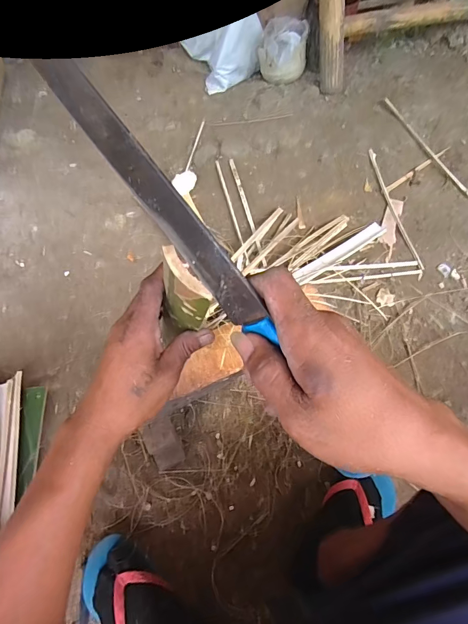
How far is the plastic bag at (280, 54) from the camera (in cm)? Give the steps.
Edges: (283, 16), (283, 84)
Physical size ≈ 23.2 cm
Size in pixels = 84 − 16 = 68 px
Focal length ≈ 380 px
Depth = focal length × physical size / size in pixels = 380 × 23.2 / 68 = 129.6 cm
